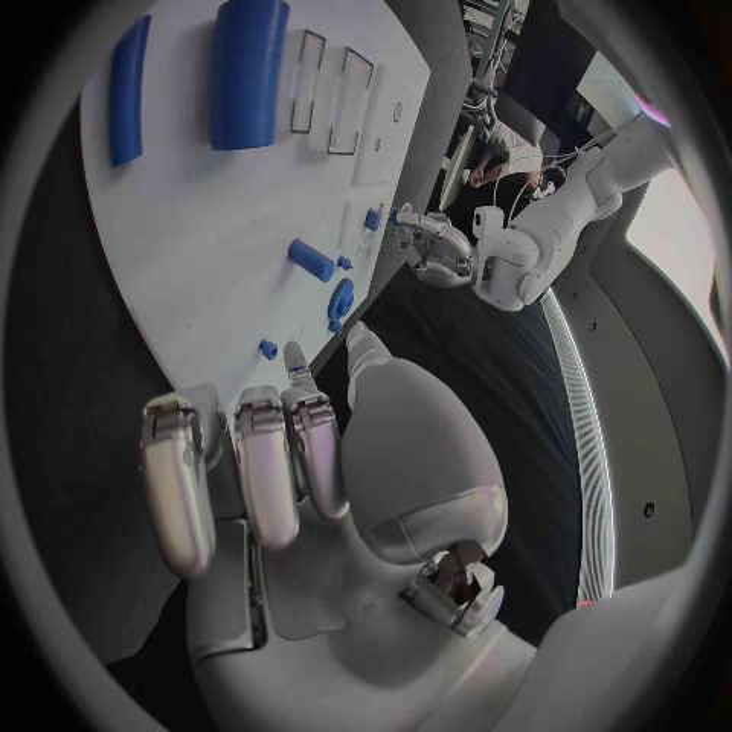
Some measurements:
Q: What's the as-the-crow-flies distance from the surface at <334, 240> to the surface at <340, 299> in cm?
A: The segment joining the surface at <334, 240> and the surface at <340, 299> has a length of 8.8 cm.
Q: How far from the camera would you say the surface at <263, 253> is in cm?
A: Relative to the camera, the surface at <263, 253> sits at a depth of 13.0 cm.
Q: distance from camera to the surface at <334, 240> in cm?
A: The photo places the surface at <334, 240> at a depth of 22.7 cm.
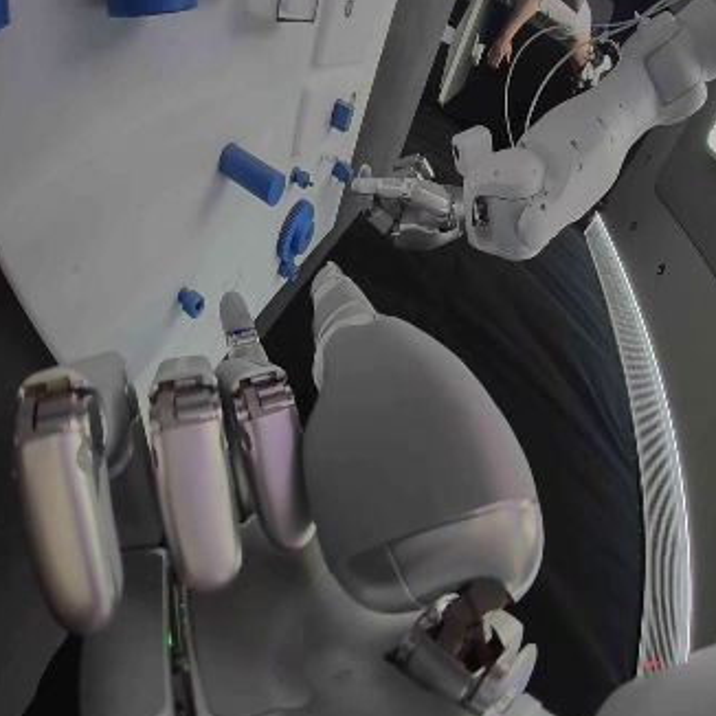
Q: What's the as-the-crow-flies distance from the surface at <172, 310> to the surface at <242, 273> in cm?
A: The segment joining the surface at <172, 310> and the surface at <242, 273> has a length of 10.1 cm.
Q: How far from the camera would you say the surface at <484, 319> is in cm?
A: Relative to the camera, the surface at <484, 319> sits at a depth of 120.3 cm.
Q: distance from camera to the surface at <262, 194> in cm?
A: The photo places the surface at <262, 194> at a depth of 13.7 cm.
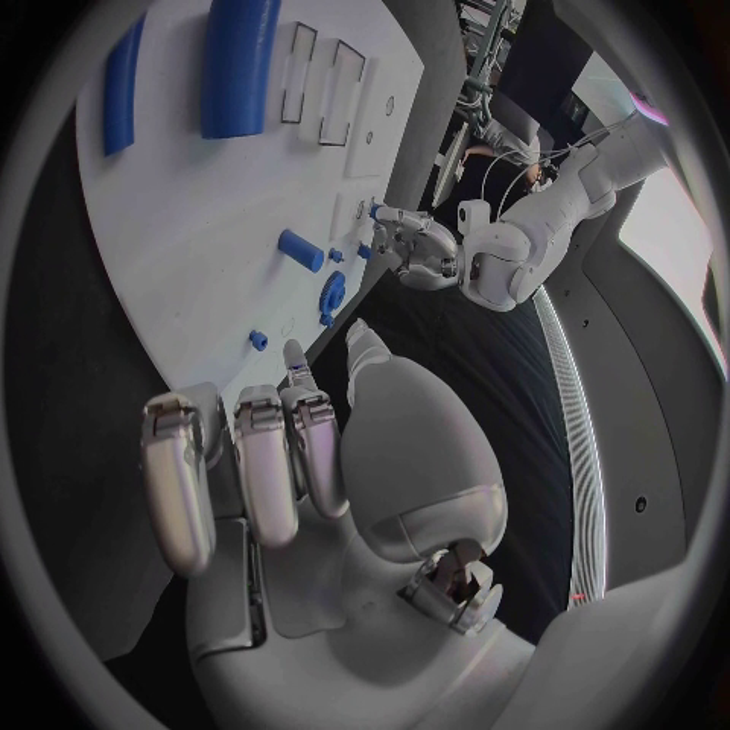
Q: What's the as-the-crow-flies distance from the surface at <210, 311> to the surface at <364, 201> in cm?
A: The segment joining the surface at <210, 311> and the surface at <364, 201> has a length of 23.5 cm.
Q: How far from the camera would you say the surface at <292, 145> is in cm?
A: Relative to the camera, the surface at <292, 145> sits at a depth of 11.3 cm.
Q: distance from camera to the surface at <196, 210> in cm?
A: The photo places the surface at <196, 210> at a depth of 7.8 cm.
